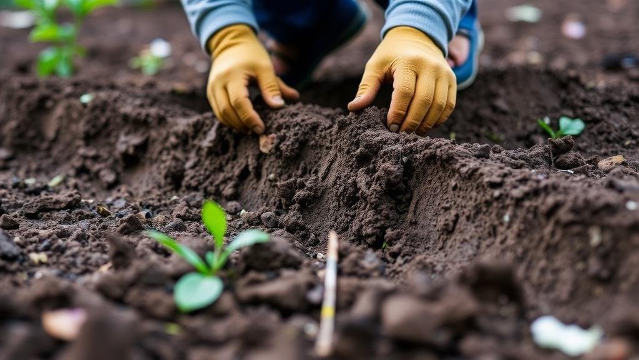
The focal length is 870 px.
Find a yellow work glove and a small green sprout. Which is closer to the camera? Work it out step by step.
Yellow work glove: at (238, 75), depth ≈ 109.6 cm
Small green sprout: at (212, 263), depth ≈ 80.5 cm
Comparison: 80.5 < 109.6
Closer to the camera: small green sprout
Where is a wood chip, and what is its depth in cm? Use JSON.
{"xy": [63, 323], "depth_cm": 72.9}
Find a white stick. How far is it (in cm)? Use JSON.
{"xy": [327, 299], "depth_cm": 76.3}
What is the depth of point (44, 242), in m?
0.898
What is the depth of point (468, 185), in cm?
88.0
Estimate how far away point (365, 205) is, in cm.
95.2
